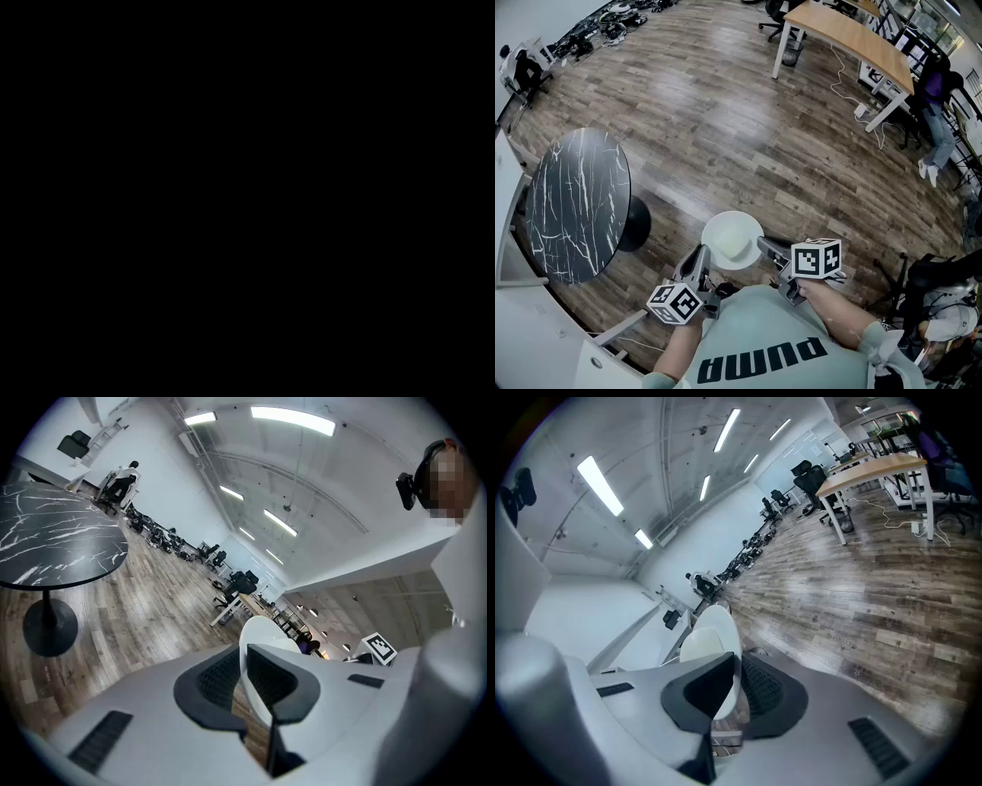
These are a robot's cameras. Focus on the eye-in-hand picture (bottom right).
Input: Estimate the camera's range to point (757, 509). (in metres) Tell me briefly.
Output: The distance from the camera to point (757, 509) is 5.42 metres.
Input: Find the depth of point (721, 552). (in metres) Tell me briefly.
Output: Point (721, 552) has a depth from the camera of 4.98 metres.
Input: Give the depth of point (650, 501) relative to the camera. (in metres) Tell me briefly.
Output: Point (650, 501) sits 2.12 metres from the camera.
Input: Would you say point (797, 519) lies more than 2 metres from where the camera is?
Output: yes
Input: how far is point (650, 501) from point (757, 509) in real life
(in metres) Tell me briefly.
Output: Going straight from point (757, 509) to point (650, 501) covers 5.17 metres.
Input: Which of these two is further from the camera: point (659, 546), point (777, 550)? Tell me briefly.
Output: Of point (659, 546) and point (777, 550), the one sitting further away is point (659, 546).
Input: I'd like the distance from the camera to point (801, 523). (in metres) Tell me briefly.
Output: The estimated depth of point (801, 523) from the camera is 2.49 metres.
